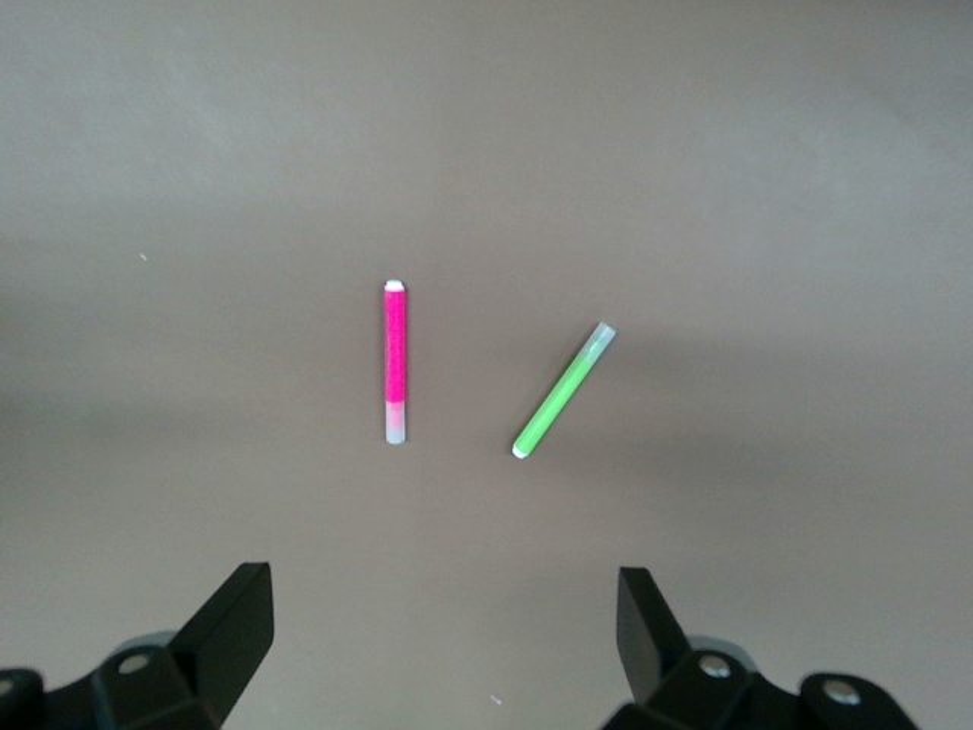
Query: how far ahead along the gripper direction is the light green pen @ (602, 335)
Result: About 319 mm
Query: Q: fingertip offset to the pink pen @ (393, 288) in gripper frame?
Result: Left by 61 mm / up by 86 mm / forward by 303 mm
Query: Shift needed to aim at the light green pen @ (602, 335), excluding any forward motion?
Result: Right by 105 mm / up by 49 mm
